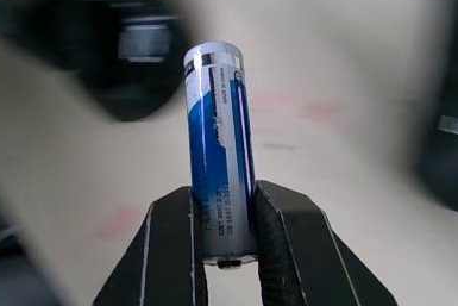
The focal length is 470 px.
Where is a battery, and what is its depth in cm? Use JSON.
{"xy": [217, 151], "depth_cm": 9.7}
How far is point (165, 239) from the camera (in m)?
0.075
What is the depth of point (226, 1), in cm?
22.1
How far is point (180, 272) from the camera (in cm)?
6.7
